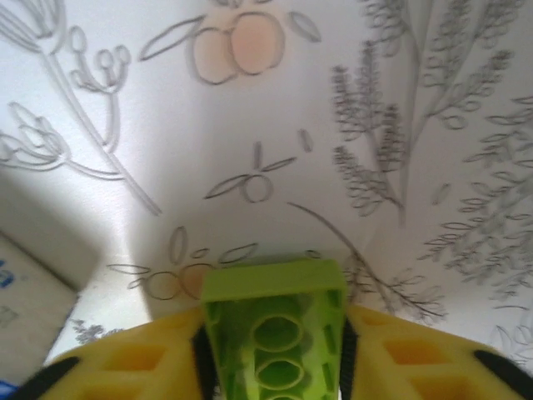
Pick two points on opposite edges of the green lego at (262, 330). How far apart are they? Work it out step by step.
Real span ≈ 3.1 cm
Opposite edges: (207, 330), (341, 330)
Span in the image = 341 - 207 = 134 px
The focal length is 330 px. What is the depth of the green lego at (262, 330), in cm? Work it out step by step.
Distance = focal length · real span / span in the image = 330 · 3.1 / 134 = 7.6 cm
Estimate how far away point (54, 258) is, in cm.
7.7
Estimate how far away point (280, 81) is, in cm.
6.2
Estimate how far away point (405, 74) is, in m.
0.063
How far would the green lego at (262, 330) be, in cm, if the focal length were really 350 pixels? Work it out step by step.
Distance = focal length · real span / span in the image = 350 · 3.1 / 134 = 8.1 cm
